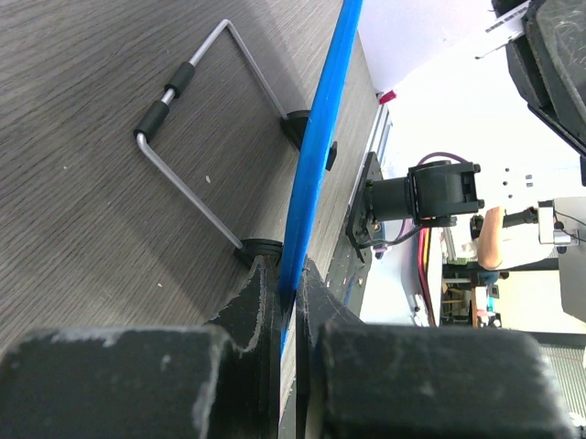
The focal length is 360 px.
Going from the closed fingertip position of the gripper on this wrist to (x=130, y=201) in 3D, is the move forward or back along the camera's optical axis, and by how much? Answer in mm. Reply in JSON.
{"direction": "forward", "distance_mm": 47}

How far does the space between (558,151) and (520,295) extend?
11.872 ft

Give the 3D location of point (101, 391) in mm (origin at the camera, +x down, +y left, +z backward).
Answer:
(15, 17, -31)

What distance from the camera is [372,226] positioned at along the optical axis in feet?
1.766

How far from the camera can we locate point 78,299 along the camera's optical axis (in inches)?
6.52

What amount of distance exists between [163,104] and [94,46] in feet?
0.148

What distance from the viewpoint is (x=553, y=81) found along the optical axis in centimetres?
14.3

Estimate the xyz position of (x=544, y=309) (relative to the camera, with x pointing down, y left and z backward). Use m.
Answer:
(0.884, -2.512, -3.564)

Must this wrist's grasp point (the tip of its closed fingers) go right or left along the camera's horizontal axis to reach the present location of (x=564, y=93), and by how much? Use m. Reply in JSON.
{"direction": "right", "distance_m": 0.114}

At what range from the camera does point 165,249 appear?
213 mm

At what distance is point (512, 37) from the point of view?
5.15 inches

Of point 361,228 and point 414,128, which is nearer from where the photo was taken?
point 361,228

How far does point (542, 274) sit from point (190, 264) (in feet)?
15.093

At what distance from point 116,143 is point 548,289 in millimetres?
4533

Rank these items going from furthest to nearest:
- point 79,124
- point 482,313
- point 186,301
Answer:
point 482,313
point 186,301
point 79,124

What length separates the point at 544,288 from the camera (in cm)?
373.9

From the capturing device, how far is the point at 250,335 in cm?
7.2

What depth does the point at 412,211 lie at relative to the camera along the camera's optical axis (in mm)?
499

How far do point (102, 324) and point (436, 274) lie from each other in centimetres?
91.1

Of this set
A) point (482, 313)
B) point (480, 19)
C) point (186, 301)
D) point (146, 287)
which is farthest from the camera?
point (482, 313)

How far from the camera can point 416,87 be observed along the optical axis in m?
0.718

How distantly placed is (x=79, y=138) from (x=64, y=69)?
0.109 ft

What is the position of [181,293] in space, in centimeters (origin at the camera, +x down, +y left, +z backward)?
(4.4, 6.9, -22.1)

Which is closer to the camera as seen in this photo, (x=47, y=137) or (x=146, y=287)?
(x=47, y=137)

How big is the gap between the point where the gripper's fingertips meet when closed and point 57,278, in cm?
10.3

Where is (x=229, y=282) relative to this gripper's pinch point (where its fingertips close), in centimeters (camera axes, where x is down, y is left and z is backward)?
(2.6, 4.3, -11.2)

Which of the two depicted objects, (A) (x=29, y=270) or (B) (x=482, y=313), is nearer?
(A) (x=29, y=270)
